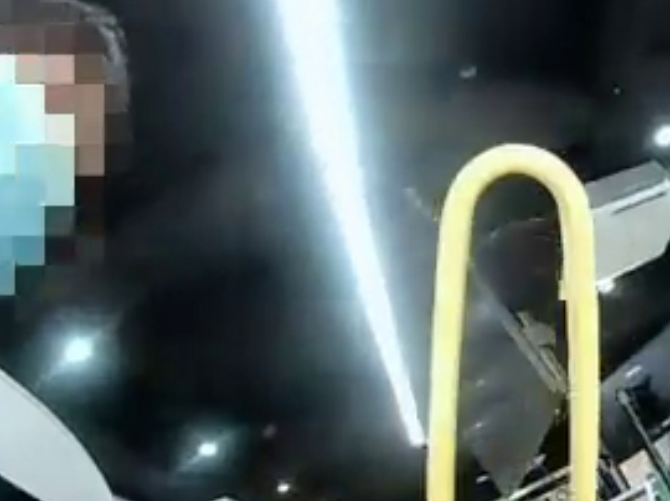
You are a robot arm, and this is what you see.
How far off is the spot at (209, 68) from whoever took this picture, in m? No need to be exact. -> The distance from the camera to the spot at (209, 68) is 2.14 metres.
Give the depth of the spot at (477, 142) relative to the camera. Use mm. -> The estimated depth of the spot at (477, 142) from the camera is 2631 millimetres.
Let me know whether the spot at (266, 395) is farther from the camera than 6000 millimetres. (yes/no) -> No
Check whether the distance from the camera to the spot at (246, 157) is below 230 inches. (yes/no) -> Yes
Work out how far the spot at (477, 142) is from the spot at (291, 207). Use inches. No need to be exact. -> The distance of the spot at (477, 142) from the spot at (291, 207) is about 40 inches.
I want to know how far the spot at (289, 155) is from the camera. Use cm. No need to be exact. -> Along the camera's viewing axis, the spot at (289, 155) is 253 centimetres out.
